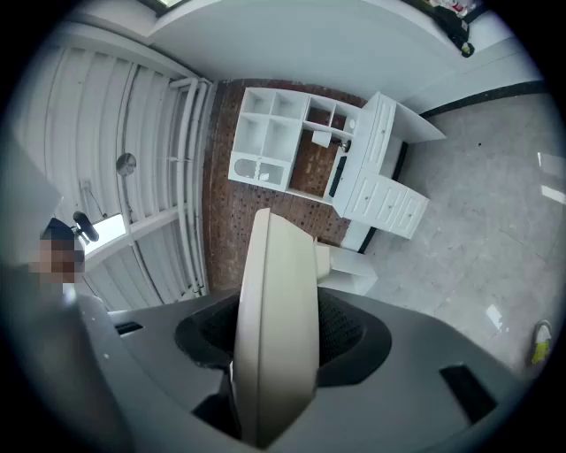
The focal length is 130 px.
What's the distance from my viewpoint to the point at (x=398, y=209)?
2.9 feet
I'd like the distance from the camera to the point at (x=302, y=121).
3.5 feet
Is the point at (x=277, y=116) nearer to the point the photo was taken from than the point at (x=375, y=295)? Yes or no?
yes
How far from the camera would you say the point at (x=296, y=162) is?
4.9 feet
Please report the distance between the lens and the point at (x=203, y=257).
7.4 feet
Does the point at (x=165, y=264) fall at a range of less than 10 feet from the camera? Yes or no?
yes
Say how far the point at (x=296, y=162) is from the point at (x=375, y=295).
6.0 feet
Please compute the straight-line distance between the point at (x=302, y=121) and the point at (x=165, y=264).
9.4 feet
